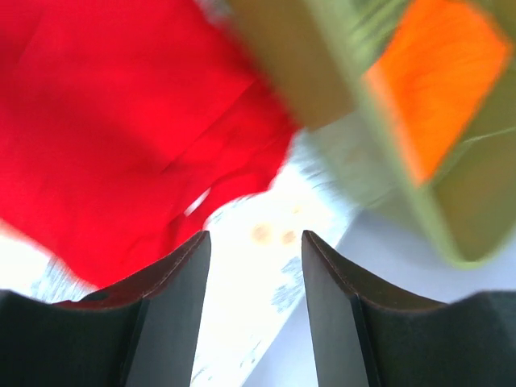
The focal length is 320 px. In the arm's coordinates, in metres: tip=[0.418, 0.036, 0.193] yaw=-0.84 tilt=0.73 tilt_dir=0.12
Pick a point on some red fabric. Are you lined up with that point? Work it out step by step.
Red fabric: pixel (135, 110)
Spot straight below the gripper: (174, 170)
Error right in the image ≈ -0.028 m
Error up in the image ≈ 0.054 m
Image right, in the arm's axes = (cos(yaw), sin(yaw)) = (cos(-0.84), sin(-0.84)) = (0.667, -0.745)
Image up, in the arm's axes = (-sin(yaw), cos(yaw)) = (0.745, 0.667)
Move = error right * image right + error up * image up = -0.028 * (0.667, -0.745) + 0.054 * (0.745, 0.667) = (0.022, 0.057) m
New position = tip + move = (0.418, 0.036) + (0.022, 0.057) = (0.440, 0.093) m
Length of the move = sqrt(0.022^2 + 0.057^2) = 0.061 m
Lined up (within 0.02 m)? 0.061 >= 0.02, so no
